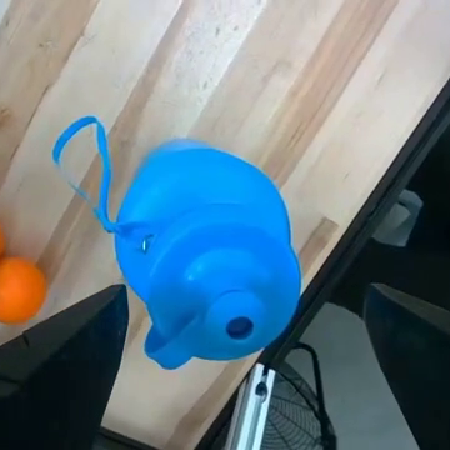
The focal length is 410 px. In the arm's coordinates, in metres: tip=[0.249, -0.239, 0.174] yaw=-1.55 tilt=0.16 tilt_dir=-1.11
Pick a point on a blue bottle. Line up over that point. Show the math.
Blue bottle: pixel (208, 265)
Spot straight below the gripper: (249, 298)
Gap right in the image ≈ -0.010 m
Gap up in the image ≈ 0.008 m
Image right, in the arm's axes = (cos(yaw), sin(yaw)) = (cos(-1.55), sin(-1.55)) = (0.021, -1.000)
Image up, in the arm's axes = (-sin(yaw), cos(yaw)) = (1.000, 0.021)
Move = gap right · image right + gap up · image up = -0.010 · (0.021, -1.000) + 0.008 · (1.000, 0.021) = (0.008, 0.010) m
New position = tip + move = (0.249, -0.239) + (0.008, 0.010) = (0.257, -0.229) m
Length of the move = √(0.008² + 0.010²) = 0.013 m
Lined up before moving (within 0.02 m)? 0.013 < 0.02, so yes
